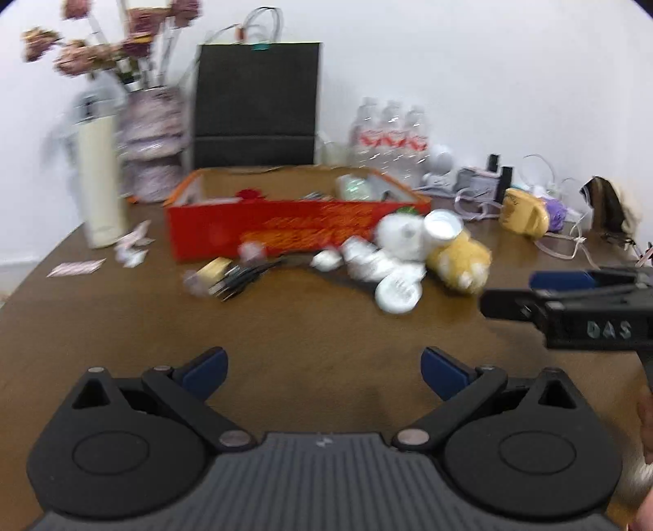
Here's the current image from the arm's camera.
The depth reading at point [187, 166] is 605 mm.
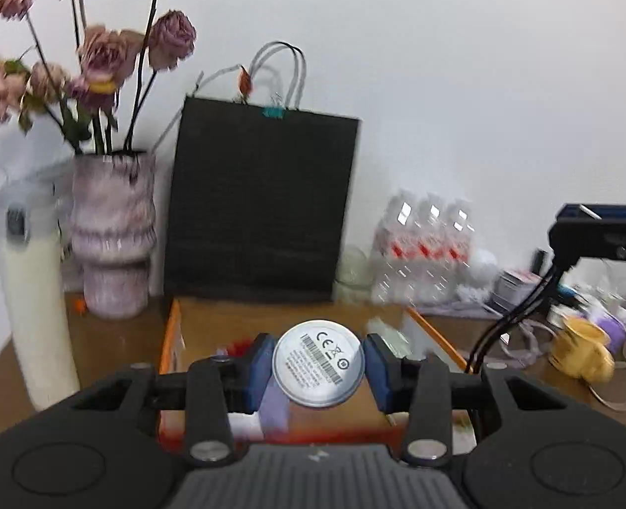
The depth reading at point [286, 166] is 499 mm.
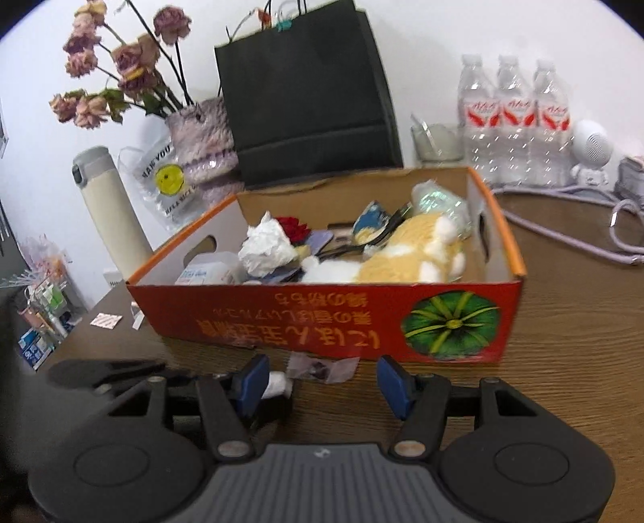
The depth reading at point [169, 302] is 236 mm.
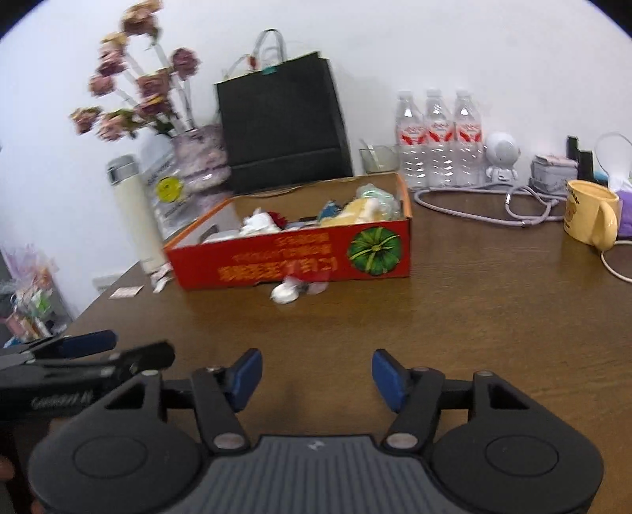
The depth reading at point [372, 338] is 254 mm.
